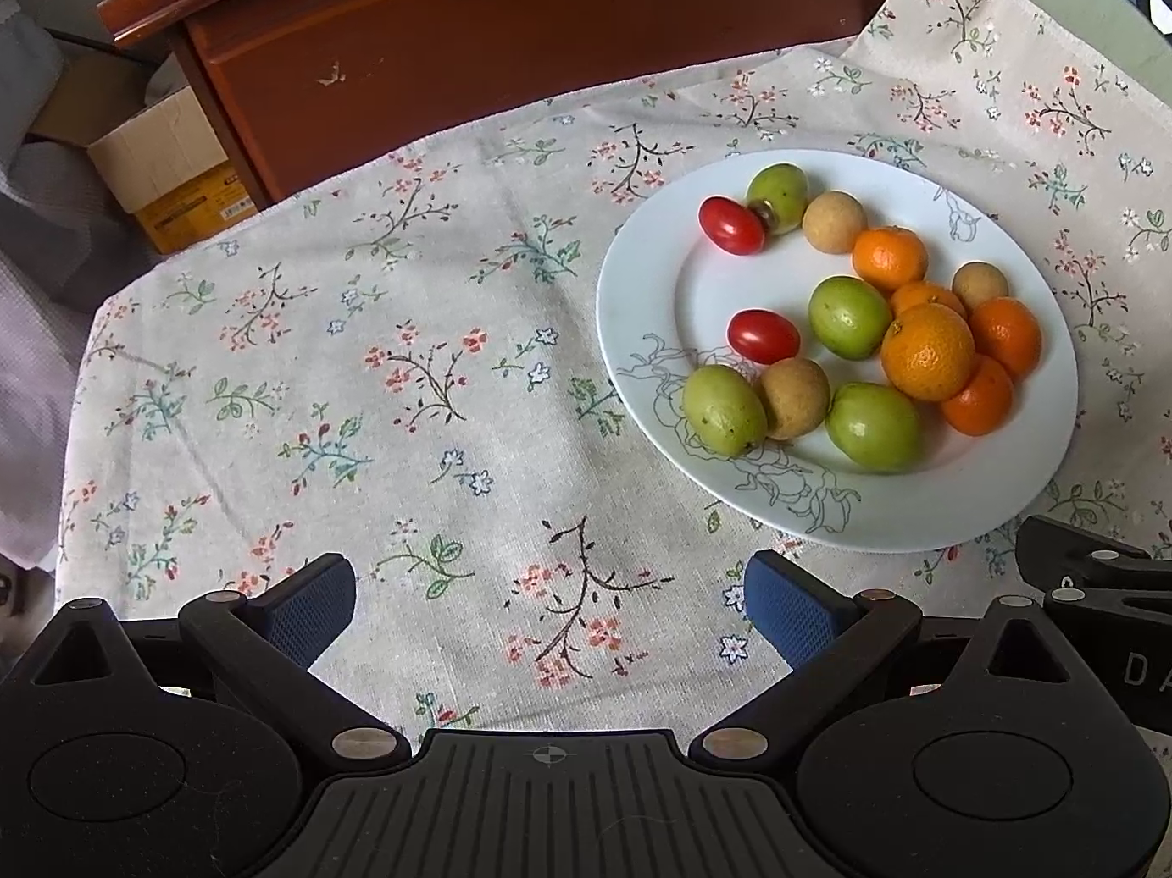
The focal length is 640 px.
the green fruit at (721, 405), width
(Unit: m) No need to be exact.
0.02m
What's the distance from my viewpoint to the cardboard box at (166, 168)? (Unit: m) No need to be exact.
0.39m
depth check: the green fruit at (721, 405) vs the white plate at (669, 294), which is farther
the white plate
